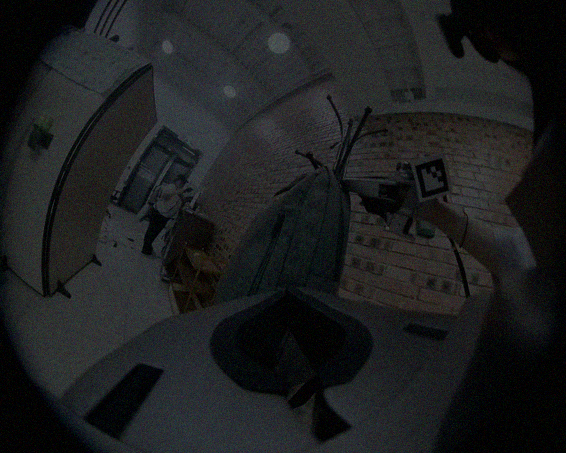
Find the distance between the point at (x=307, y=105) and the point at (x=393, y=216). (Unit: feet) Around 7.6ft.
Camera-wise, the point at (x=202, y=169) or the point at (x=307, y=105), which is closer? The point at (x=307, y=105).
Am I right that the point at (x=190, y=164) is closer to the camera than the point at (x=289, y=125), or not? No.
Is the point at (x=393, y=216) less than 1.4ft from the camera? Yes.
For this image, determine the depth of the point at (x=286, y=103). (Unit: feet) Around 7.3ft.
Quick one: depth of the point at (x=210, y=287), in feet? Around 3.8ft.
